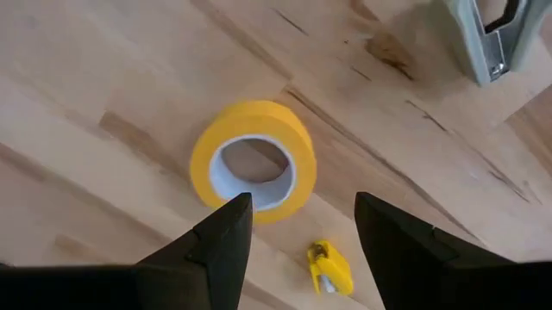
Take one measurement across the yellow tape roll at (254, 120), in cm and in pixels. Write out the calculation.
Physical size ≈ 5.9 cm
Opposite edges: (199, 139), (315, 179)
Apparent size = √((315 − 199)² + (179 − 139)²) = 123 px
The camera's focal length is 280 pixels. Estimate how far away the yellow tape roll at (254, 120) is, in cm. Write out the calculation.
Depth = focal length × physical size ÷ apparent size = 280 × 5.9 ÷ 123 = 13.4 cm
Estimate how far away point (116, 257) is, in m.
0.193
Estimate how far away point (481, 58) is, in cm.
12.0
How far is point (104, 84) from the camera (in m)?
0.142
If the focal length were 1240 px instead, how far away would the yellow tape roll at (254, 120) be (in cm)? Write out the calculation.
Depth = focal length × physical size ÷ apparent size = 1240 × 5.9 ÷ 123 = 59.5 cm
